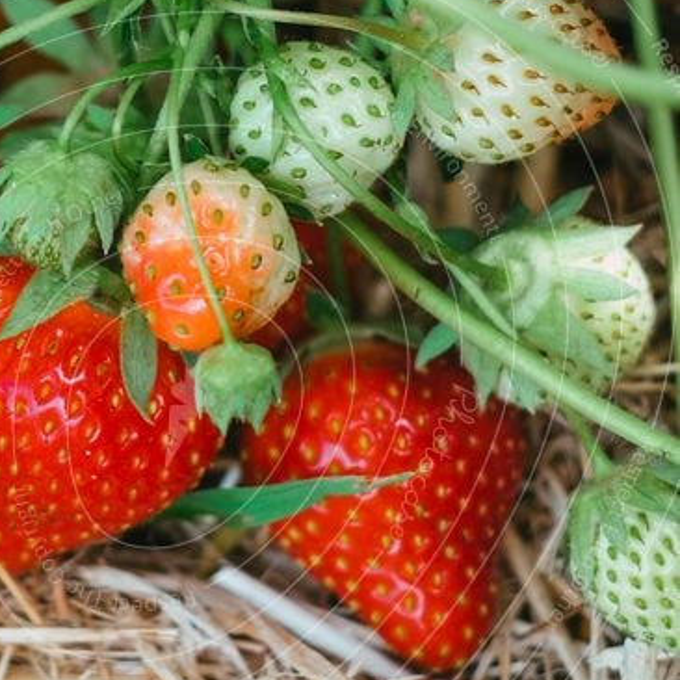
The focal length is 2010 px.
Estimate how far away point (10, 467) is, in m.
0.24
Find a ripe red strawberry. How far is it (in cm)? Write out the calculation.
Pixel: (407, 521)
Edges: (337, 353), (467, 658)
Apparent span = √((467 - 337)² + (658 - 353)²) = 332 px
Physical span ≈ 4.0 cm
Distance from the camera = focal length × physical span / apparent span = 2010 × 4.0 / 332 = 24.2 cm
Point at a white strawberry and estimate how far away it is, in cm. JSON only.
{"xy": [502, 78], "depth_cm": 22.0}
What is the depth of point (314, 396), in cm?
24.6
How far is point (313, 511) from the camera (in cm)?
24.6
